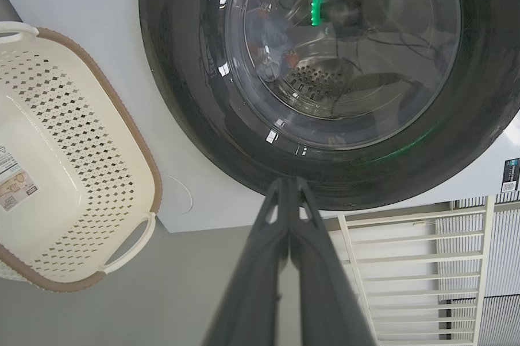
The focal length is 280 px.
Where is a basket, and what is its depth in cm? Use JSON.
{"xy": [45, 183], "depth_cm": 40.6}
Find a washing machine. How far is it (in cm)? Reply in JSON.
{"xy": [387, 66], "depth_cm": 37.6}
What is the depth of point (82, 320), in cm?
40.8
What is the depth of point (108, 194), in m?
0.446
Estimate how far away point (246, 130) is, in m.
0.394
